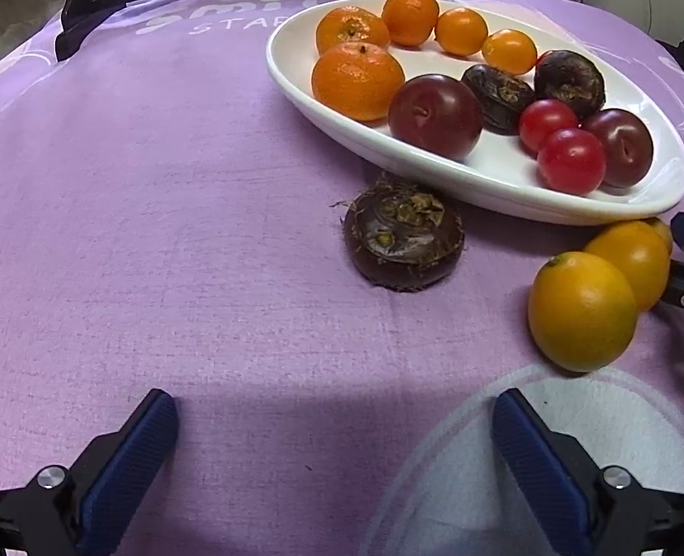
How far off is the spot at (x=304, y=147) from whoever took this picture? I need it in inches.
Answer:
7.1in
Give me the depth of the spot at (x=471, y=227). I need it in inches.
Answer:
6.1in
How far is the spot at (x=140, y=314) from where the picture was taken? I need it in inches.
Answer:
5.0in
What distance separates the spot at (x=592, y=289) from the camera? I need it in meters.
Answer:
0.103m
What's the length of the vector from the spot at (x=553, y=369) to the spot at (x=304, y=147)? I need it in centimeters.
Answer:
14.3cm
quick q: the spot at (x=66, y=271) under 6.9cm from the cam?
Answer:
no
